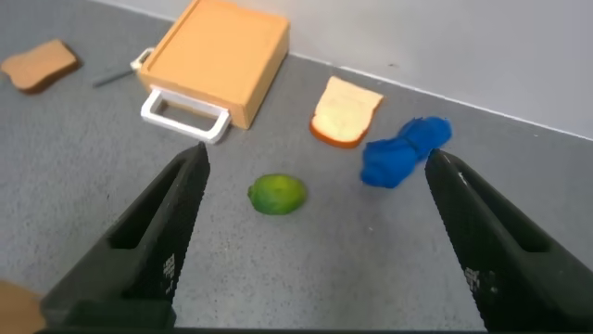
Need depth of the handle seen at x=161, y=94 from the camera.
Roughly 20.6 inches.
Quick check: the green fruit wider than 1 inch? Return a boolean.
true
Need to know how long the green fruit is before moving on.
Around 3.4 inches, longest side.
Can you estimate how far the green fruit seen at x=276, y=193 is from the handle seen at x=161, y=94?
Roughly 11.0 inches in a straight line.
